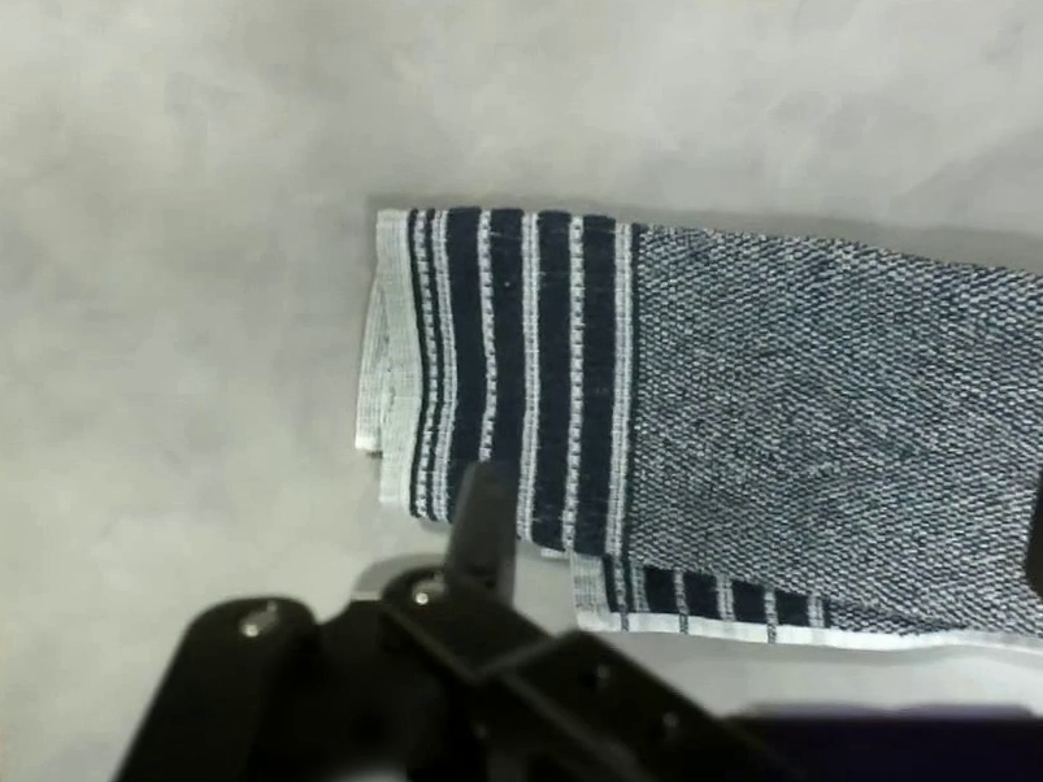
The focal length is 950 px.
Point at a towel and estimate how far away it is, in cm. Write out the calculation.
Location: (873, 399)
Edge pixels: (815, 642), (855, 243)
Apparent size = sqrt((855 - 815)^2 + (642 - 243)^2) = 401 px
Actual size ≈ 17.7 cm
Depth = focal length * actual size / apparent size = 950 * 17.7 / 401 = 41.9 cm
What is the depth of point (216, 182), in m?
0.440
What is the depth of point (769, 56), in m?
0.399
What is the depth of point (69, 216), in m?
0.451
